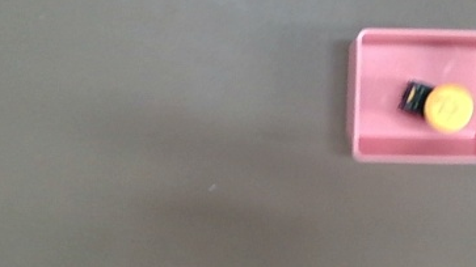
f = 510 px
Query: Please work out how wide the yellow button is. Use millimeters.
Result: 40
